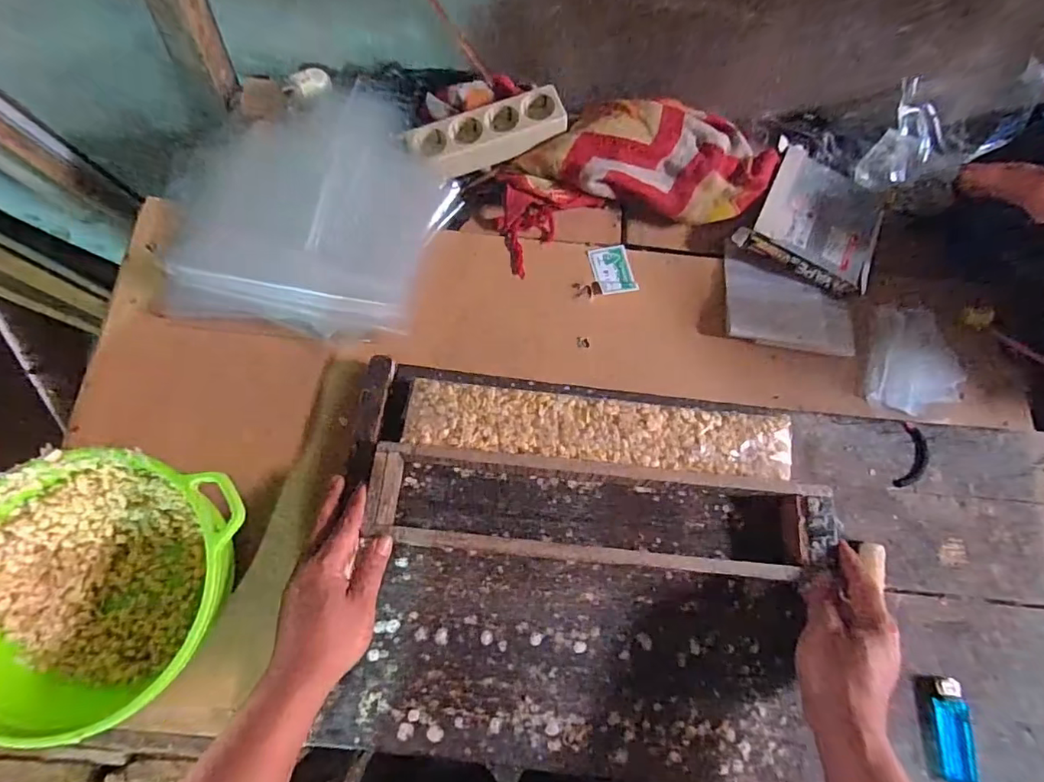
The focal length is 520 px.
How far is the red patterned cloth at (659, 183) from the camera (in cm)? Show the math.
Edges: (496, 226), (777, 151)
Actual size ≈ 34.4 cm
Apparent size = √((777 − 496)² + (226 − 151)²) = 291 px
Distance from the camera = focal length × actual size / apparent size = 520 × 34.4 / 291 = 61.5 cm
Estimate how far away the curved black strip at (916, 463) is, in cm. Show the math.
Edges: (912, 424), (900, 488)
Actual size ≈ 6.7 cm
Apparent size = √((912 − 900)² + (488 − 424)²) = 65 px
Distance from the camera = focal length × actual size / apparent size = 520 × 6.7 / 65 = 53.6 cm
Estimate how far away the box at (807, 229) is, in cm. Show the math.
Edges: (765, 196), (872, 261)
Actual size ≈ 14.9 cm
Apparent size = √((872 − 765)² + (261 − 196)²) = 125 px
Distance from the camera = focal length × actual size / apparent size = 520 × 14.9 / 125 = 62.0 cm
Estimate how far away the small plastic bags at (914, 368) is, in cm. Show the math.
Edges: (914, 307), (914, 418)
Actual size ≈ 12.7 cm
Apparent size = 418 − 307 = 111 px
Distance from the camera = focal length × actual size / apparent size = 520 × 12.7 / 111 = 59.5 cm
